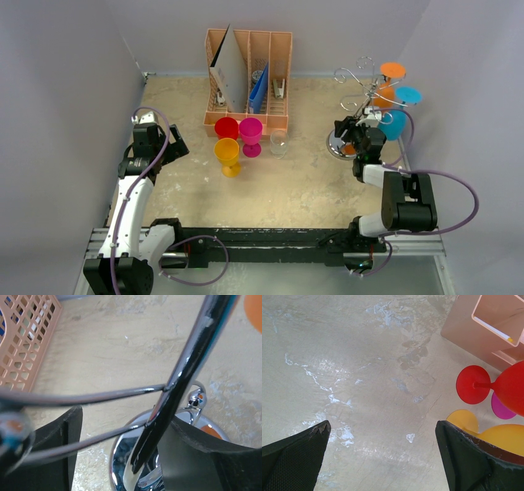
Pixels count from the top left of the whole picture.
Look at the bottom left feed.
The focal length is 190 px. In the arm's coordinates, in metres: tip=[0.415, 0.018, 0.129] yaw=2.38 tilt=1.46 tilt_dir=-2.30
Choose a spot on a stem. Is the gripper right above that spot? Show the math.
Stem: at (178, 372)
Where the gripper would land: (142, 447)
Gap right in the image ≈ 0.043 m
Gap up in the image ≈ -0.024 m (measured in the arm's xy plane; from this camera angle, the point appears above the landing spot)
Image right, in the arm's axes = (cos(yaw), sin(yaw)) = (cos(2.38), sin(2.38)) = (-0.724, 0.690)
Image up, in the arm's axes = (-sin(yaw), cos(yaw)) = (-0.690, -0.724)
Move = gap right · image right + gap up · image up = 0.043 · (-0.724, 0.690) + (-0.024) · (-0.690, -0.724) = (-0.015, 0.047) m
Target = tip + move = (0.415, 0.018) + (-0.015, 0.047) = (0.400, 0.065) m
Length of the move = √((-0.015)² + 0.047²) = 0.049 m
Lined up (within 0.02 m)? 0.049 ≥ 0.02, so no
